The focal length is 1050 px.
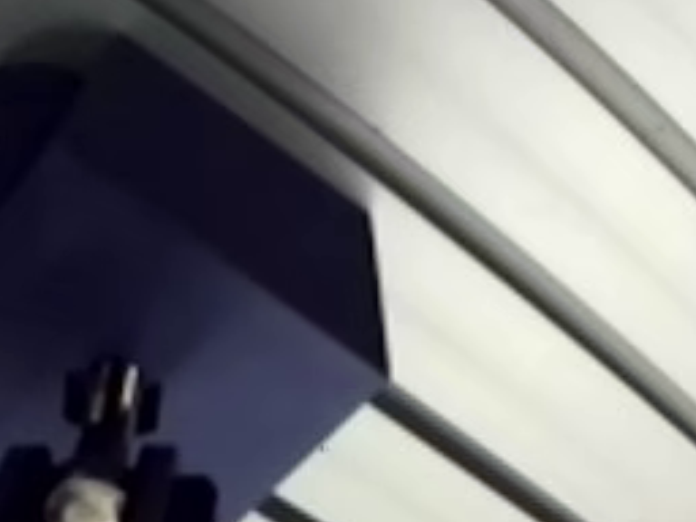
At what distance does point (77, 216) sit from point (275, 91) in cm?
8.1

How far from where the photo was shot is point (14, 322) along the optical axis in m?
0.18

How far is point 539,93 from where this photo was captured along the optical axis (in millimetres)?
239

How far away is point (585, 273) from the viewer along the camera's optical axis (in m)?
0.26

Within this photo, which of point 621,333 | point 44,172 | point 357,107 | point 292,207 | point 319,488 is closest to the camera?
point 44,172

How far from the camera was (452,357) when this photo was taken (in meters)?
0.27

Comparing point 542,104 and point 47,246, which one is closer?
point 47,246

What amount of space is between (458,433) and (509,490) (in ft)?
0.09

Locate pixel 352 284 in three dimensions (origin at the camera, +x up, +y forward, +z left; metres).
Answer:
(-0.005, 0.211, -0.001)

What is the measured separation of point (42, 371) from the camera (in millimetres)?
187

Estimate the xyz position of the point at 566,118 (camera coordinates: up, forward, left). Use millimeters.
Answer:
(34, 243, -52)

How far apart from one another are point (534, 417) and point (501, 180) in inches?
2.80

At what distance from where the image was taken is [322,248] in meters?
0.21

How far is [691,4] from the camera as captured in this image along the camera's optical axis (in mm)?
229

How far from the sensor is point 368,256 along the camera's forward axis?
22.9cm

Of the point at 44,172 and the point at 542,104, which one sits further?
the point at 542,104

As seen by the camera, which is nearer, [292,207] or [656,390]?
[292,207]

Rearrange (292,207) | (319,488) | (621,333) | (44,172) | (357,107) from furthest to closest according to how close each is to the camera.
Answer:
1. (319,488)
2. (621,333)
3. (357,107)
4. (292,207)
5. (44,172)

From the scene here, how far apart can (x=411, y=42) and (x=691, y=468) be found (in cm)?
15.2

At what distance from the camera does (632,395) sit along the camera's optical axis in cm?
27.9

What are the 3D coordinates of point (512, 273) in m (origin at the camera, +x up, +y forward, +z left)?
(-0.003, 0.268, -0.042)

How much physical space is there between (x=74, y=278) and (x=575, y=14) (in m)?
0.13
